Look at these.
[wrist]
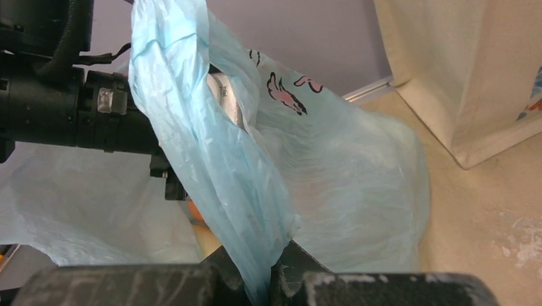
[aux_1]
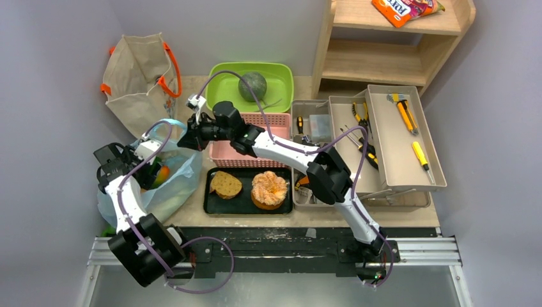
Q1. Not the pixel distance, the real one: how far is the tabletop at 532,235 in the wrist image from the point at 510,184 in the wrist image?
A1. Straight-line distance, the tabletop at 532,235 in the wrist image to the point at 510,184 in the wrist image: 49 mm.

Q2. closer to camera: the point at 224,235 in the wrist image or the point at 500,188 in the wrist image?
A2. Depth-wise, of the point at 224,235 in the wrist image and the point at 500,188 in the wrist image, the nearer is the point at 224,235 in the wrist image.

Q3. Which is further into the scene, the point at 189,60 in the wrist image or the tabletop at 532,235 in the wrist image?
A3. Given the point at 189,60 in the wrist image and the tabletop at 532,235 in the wrist image, the farther one from the lens is the tabletop at 532,235 in the wrist image.

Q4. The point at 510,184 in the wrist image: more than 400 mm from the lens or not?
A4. nope

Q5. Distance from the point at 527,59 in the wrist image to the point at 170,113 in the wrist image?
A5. The point at 527,59 in the wrist image lies at a distance from the point at 170,113 in the wrist image of about 268 mm.

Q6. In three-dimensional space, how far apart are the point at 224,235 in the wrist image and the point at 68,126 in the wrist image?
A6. The distance from the point at 224,235 in the wrist image to the point at 68,126 in the wrist image is 173 mm.

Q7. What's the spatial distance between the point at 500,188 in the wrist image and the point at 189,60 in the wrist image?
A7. The vector from the point at 500,188 in the wrist image to the point at 189,60 in the wrist image has a length of 326 mm.

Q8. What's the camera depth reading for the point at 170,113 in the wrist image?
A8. The point at 170,113 in the wrist image sits 83 mm from the camera.

